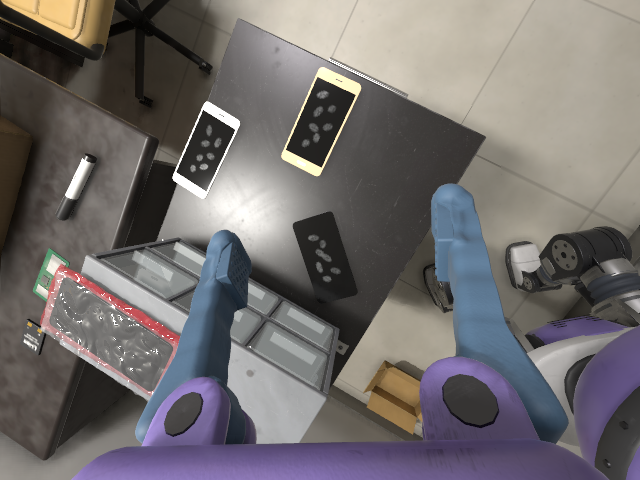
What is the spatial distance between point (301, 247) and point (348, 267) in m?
0.09

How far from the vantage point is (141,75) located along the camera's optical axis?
1.08 metres

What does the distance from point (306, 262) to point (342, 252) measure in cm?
6.8

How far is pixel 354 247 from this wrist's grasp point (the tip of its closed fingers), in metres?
0.30

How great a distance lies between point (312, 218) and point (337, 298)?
152mm

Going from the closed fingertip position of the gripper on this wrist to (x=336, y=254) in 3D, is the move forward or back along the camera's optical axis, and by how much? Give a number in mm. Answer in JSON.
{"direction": "forward", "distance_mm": 303}

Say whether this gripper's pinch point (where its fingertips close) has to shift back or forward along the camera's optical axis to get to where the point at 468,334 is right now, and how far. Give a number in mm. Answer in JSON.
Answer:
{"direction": "back", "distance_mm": 74}

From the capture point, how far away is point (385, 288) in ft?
1.43

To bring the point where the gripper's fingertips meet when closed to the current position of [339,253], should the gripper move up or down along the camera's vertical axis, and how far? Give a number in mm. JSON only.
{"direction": "down", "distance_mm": 29}

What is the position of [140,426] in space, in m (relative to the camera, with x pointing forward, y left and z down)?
(0.063, 0.046, 0.047)

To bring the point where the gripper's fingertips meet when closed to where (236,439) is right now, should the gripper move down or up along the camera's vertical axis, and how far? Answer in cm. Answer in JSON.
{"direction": "down", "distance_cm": 5.7}

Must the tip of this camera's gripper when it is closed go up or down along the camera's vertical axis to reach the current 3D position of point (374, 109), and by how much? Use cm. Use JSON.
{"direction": "up", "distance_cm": 20.4}

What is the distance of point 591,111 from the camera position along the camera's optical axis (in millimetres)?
919

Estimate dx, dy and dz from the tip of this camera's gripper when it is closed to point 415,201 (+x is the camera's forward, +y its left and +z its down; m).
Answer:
(0.272, -0.150, -0.058)

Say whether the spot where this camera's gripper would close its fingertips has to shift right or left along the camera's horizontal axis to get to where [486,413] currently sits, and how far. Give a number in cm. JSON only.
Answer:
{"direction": "right", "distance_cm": 2.4}

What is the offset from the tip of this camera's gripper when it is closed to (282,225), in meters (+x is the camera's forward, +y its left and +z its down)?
(0.316, 0.075, -0.021)

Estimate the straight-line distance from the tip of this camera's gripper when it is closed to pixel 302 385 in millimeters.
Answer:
245

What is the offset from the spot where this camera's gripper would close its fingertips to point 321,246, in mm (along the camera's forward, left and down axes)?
(305, 4, 17)

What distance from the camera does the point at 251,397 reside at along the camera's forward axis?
31.3 cm

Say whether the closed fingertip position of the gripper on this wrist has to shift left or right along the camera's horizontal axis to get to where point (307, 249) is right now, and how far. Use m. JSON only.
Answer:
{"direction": "left", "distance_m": 0.029}
